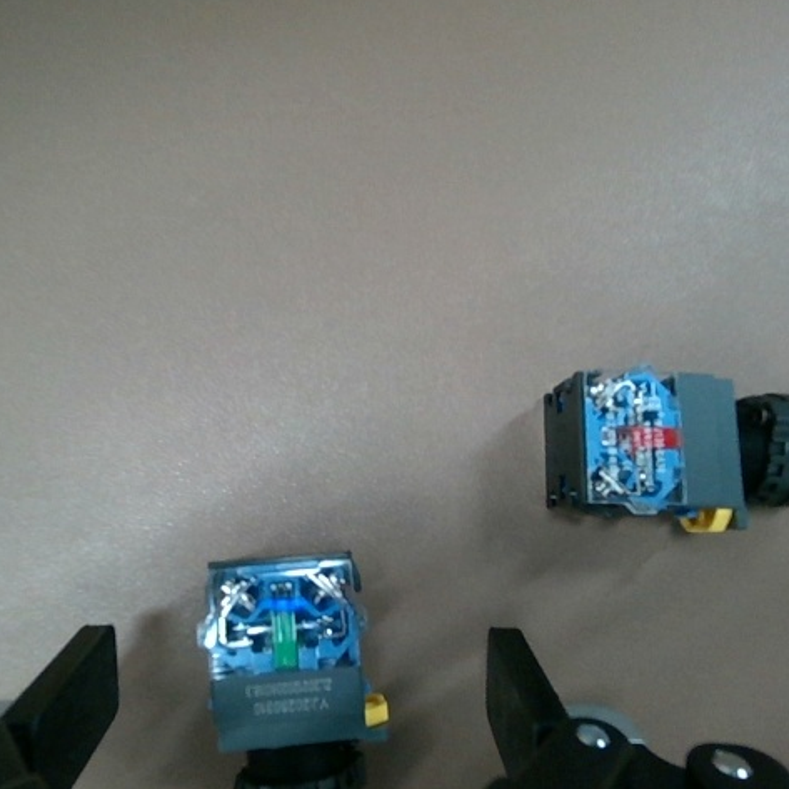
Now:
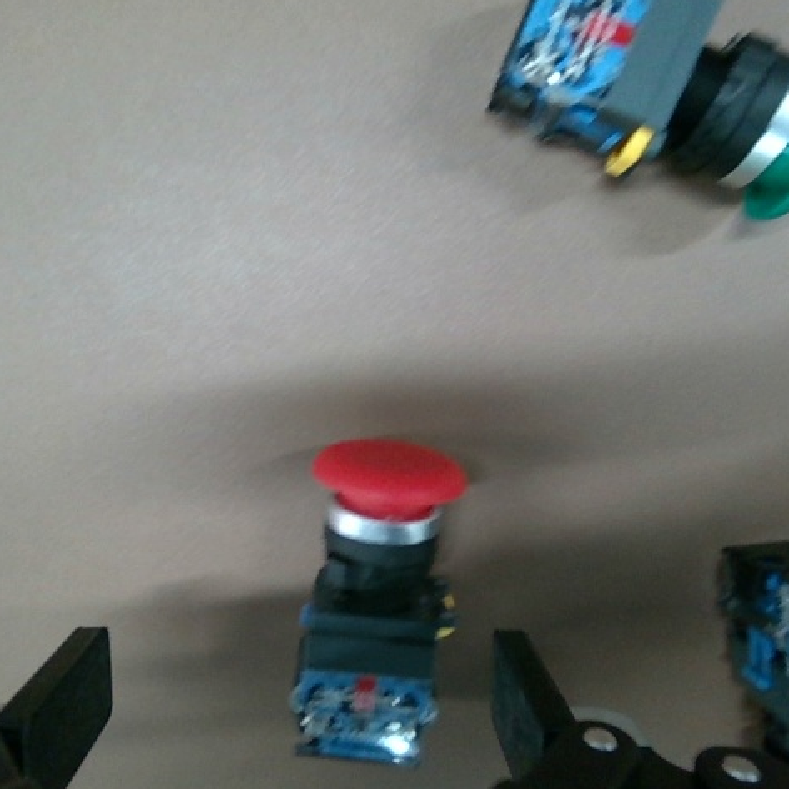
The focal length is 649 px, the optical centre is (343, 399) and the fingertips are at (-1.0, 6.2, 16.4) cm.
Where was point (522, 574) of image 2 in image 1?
out of view
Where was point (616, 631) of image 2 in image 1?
out of view
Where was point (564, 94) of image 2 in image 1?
[645, 504]
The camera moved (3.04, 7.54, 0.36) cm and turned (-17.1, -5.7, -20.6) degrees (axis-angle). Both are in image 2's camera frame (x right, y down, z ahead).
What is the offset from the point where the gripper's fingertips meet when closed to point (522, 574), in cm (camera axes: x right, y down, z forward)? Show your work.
In image 1: out of view, so can't triangulate
Depth by eye: about 18.3 cm
Right of the camera = (x - centre x) * depth / focal length = (522 - 343) * 18.3 / 649 = 5.0 cm
Down from the camera = (y - centre y) * depth / focal length = (574 - 399) * 18.3 / 649 = 4.9 cm
Offset = (right, down, depth) - fingertips = (5.0, 4.9, 18.3) - (-1.0, 6.2, 16.4) = (6.0, -1.3, 1.9) cm
Between the fingers? no
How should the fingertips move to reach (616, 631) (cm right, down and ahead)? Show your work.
In image 1: out of view, so can't triangulate
Depth by eye: about 18.4 cm
Right of the camera = (x - centre x) * depth / focal length = (616 - 343) * 18.4 / 649 = 7.7 cm
Down from the camera = (y - centre y) * depth / focal length = (631 - 399) * 18.4 / 649 = 6.6 cm
Offset = (right, down, depth) - fingertips = (7.7, 6.6, 18.4) - (-1.0, 6.2, 16.4) = (8.7, 0.4, 2.0) cm
Between the fingers? no
